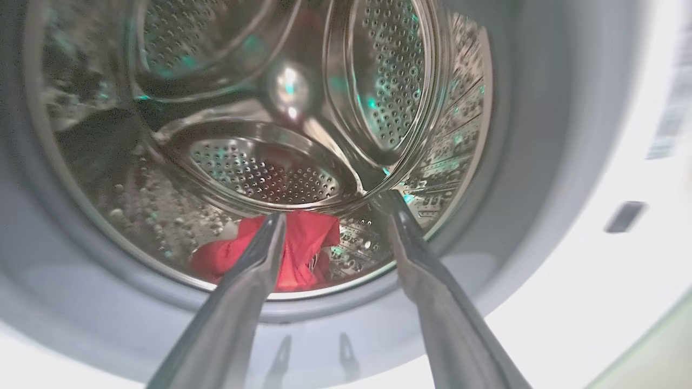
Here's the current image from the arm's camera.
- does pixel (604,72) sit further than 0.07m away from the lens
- yes
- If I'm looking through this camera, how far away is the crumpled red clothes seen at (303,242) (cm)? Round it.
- 33cm
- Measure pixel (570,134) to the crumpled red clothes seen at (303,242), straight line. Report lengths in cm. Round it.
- 28cm
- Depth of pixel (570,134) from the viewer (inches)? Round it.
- 5in
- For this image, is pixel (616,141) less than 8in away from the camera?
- yes
